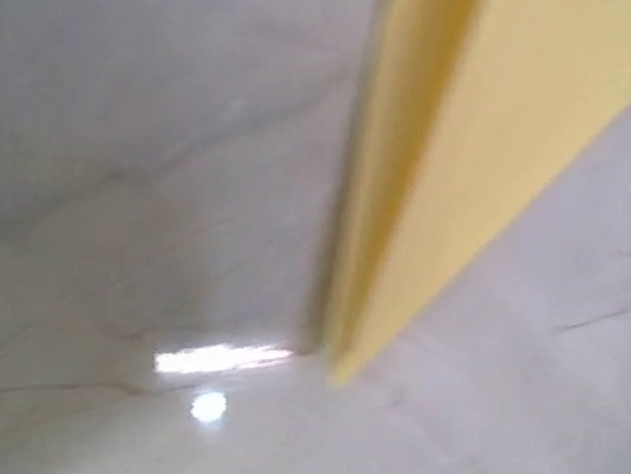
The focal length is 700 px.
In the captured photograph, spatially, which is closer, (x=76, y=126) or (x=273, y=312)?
(x=76, y=126)

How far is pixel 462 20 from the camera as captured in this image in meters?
0.12

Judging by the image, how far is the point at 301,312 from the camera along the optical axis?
0.12 m

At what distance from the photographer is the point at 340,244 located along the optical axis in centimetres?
11.7

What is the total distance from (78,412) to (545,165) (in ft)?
0.32

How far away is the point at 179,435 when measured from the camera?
0.11 metres

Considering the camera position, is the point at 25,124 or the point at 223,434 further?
the point at 223,434

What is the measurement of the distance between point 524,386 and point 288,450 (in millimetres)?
61

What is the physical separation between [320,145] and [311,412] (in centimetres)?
4.9

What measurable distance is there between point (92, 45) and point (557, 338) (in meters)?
0.12

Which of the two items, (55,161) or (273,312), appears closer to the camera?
(55,161)

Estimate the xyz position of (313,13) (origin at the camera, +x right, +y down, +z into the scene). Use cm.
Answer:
(0.0, -3.3, 10.3)

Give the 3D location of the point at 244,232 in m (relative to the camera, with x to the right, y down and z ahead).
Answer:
(-0.011, -0.001, 0.107)

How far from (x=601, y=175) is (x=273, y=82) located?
8.3 cm

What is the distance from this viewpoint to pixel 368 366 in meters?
0.13

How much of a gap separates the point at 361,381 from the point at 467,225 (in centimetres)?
3.6

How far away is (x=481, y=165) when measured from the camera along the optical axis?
0.13 m

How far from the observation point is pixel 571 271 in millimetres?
153

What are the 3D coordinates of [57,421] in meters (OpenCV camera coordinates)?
(-0.037, 0.027, 0.100)

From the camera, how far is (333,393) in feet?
0.41

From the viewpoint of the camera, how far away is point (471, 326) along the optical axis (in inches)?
5.54
